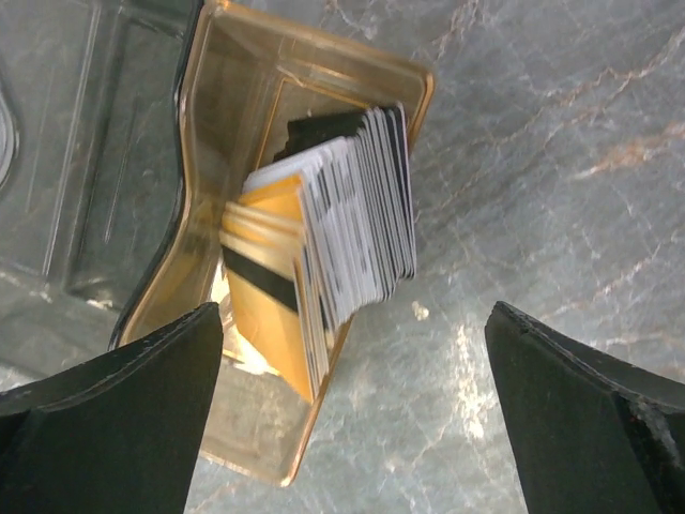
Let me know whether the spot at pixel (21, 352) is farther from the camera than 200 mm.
Yes.
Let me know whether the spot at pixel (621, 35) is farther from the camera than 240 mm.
No.
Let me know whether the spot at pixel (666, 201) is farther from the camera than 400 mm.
No.
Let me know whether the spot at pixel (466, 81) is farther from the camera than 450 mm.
No.
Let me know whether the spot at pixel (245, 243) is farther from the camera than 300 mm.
No.
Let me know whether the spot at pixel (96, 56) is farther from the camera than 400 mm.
No.
